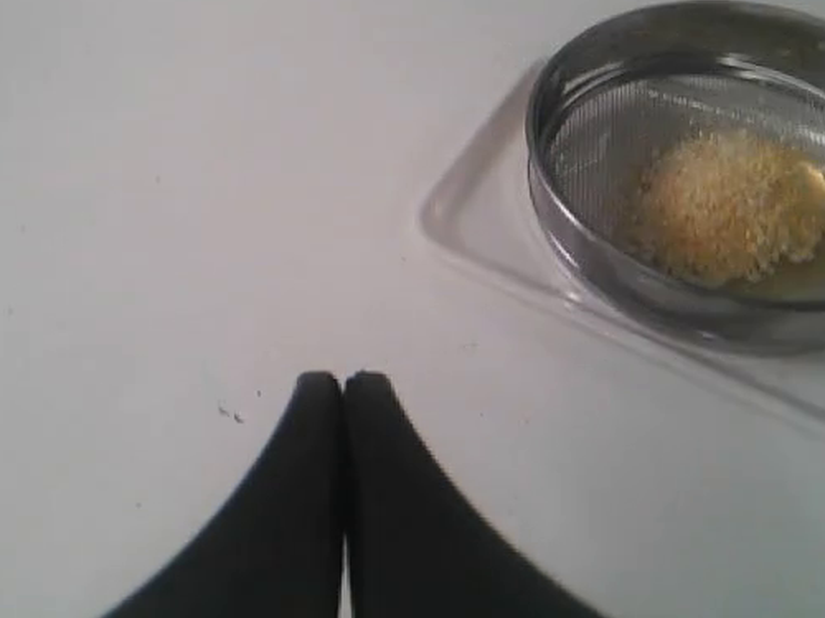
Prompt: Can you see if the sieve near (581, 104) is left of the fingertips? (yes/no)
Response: No.

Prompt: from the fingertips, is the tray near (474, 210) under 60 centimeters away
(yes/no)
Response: Yes.

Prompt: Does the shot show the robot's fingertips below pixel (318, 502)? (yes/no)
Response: No.

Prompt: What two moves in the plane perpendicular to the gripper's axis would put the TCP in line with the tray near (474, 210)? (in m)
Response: 0.078 meters right, then 0.082 meters down.

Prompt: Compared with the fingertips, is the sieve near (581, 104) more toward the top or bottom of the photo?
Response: Top.

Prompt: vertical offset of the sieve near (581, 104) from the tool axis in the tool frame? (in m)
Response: 0.035 meters down.

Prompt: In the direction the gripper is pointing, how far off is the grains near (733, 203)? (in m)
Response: 0.281 meters.

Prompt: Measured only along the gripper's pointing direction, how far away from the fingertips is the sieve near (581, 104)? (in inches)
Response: 14.6 inches.

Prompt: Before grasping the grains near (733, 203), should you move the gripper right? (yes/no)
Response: Yes.

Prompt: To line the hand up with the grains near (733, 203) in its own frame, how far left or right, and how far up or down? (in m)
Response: 0.198 meters right, then 0.065 meters down.

